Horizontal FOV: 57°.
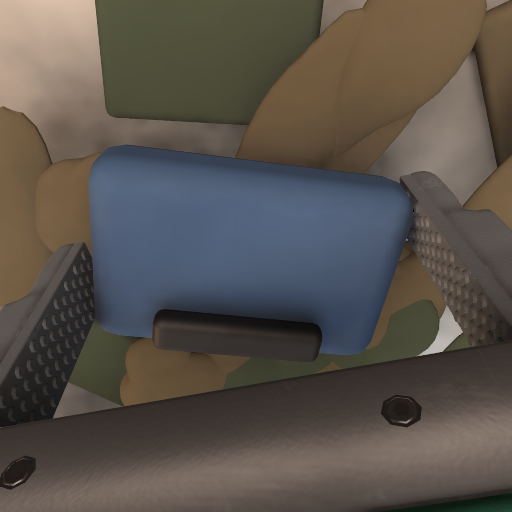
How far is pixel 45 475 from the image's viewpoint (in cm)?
6.1

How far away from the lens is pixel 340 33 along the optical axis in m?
0.140

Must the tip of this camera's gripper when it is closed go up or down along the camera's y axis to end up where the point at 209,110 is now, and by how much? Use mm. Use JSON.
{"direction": "up", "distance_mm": 49}

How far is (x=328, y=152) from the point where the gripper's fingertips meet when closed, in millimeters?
40

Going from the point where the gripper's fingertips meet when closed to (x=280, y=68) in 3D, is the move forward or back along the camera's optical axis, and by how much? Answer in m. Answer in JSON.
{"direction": "forward", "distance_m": 0.021}

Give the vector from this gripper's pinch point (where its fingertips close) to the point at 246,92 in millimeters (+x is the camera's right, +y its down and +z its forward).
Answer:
(0, -55, 25)

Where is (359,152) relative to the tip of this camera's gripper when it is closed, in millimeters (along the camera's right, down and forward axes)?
(39, -28, 6)

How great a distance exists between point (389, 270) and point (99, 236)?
82 millimetres

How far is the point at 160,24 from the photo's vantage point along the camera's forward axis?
0.166 metres

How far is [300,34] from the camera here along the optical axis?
0.168m

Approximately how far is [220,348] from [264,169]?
0.174ft

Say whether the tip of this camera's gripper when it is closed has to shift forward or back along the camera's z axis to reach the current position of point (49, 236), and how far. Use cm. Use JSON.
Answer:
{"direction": "forward", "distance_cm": 1.9}

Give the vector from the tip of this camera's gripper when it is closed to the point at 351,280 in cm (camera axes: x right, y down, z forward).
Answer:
(3.1, 1.3, -1.7)

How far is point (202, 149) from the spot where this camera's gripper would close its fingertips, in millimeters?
62

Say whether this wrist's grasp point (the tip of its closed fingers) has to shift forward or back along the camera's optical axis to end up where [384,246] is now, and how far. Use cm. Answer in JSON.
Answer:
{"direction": "back", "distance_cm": 2.2}

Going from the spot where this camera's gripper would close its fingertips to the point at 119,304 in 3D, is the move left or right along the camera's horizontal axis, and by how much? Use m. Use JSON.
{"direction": "left", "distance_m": 0.036}

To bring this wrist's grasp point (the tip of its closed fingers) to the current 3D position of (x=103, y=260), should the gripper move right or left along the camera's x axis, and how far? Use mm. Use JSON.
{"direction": "left", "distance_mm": 39}

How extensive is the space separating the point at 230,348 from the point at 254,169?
5.2 cm

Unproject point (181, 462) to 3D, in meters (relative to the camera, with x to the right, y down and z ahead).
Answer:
(-0.009, 0.026, 0.058)

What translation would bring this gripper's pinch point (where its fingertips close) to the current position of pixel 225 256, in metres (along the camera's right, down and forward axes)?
(-0.005, 0.007, -0.022)
